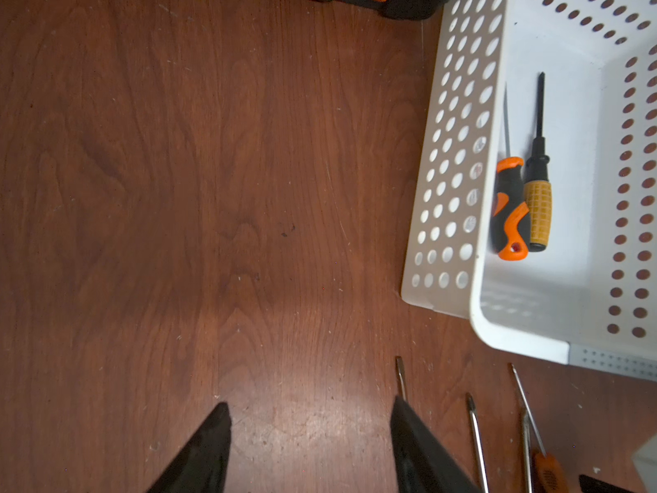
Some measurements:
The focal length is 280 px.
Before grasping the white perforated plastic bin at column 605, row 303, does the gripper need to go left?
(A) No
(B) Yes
A
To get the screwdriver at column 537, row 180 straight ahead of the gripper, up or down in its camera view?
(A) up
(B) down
A
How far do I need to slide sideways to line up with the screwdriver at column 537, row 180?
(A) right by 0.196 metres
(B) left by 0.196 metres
A
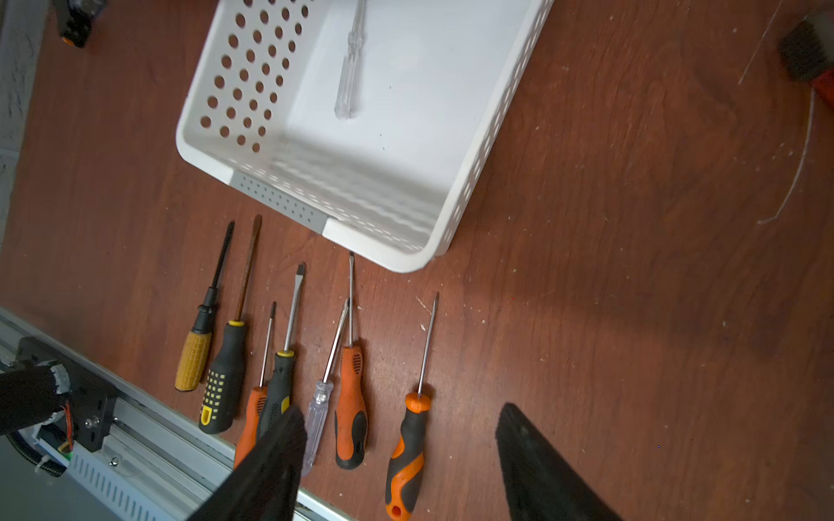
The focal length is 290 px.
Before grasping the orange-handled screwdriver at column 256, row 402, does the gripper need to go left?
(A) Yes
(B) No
A
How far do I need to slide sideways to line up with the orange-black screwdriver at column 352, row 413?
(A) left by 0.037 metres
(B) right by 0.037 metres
A
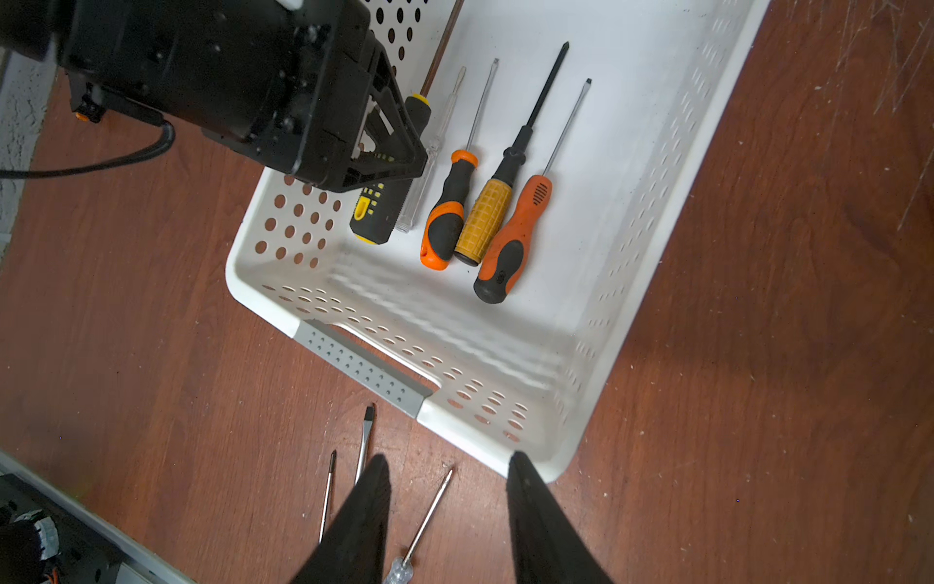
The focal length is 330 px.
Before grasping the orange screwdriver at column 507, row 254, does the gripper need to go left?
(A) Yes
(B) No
B
